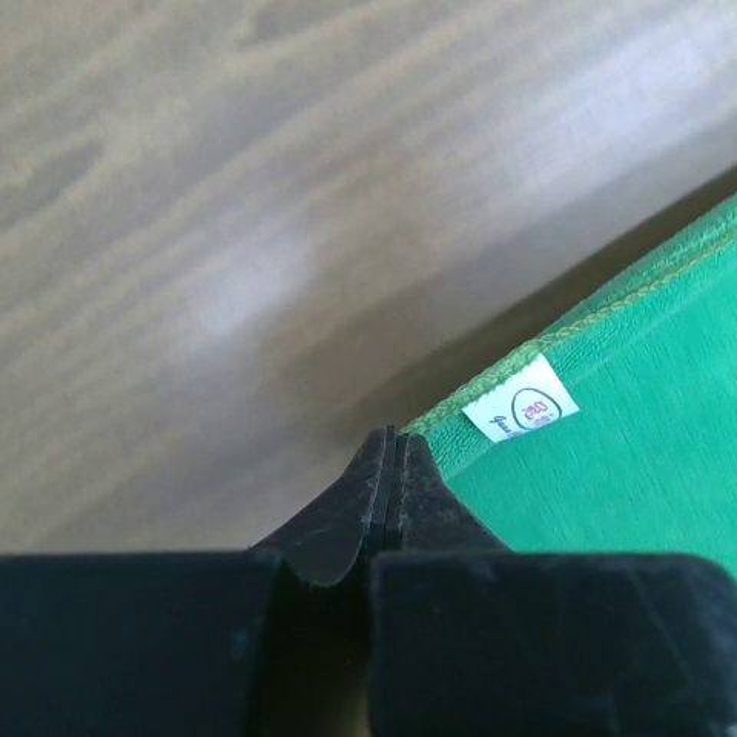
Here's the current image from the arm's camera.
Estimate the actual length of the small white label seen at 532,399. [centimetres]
2.4 centimetres
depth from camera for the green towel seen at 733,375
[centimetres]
20.6 centimetres
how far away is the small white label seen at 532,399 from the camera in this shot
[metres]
0.155 metres
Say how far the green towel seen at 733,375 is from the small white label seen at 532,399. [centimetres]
9.4 centimetres
